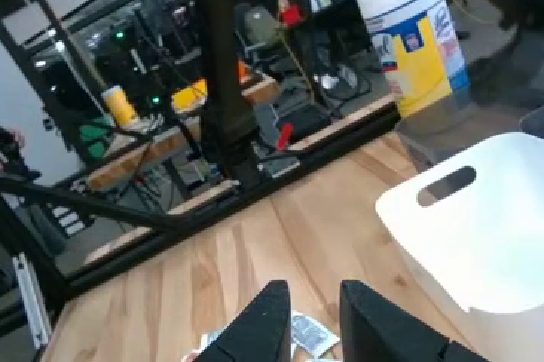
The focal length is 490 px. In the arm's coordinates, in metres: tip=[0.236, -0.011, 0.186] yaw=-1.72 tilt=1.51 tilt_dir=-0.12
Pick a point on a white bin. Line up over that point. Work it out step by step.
White bin: at (537, 248)
Where the gripper would land: below the picture
Offset right in the picture ≈ 0.119 m
Offset up in the picture ≈ 0.256 m
Picture right, in the arm's axes = (cos(yaw), sin(yaw)) = (cos(-1.72), sin(-1.72)) = (-0.149, -0.989)
Picture up, in the arm's axes = (-sin(yaw), cos(yaw)) = (0.989, -0.149)
Move = offset right × picture right + offset up × picture up = 0.119 × (-0.149, -0.989) + 0.256 × (0.989, -0.149) = (0.235, -0.156) m
Goal = tip + move = (0.236, -0.011) + (0.235, -0.156) = (0.471, -0.167) m
Distance to move = √(0.235² + (-0.156)²) = 0.282 m
Lined up to begin with (within 0.02 m)? 0.282 ≥ 0.02, so no
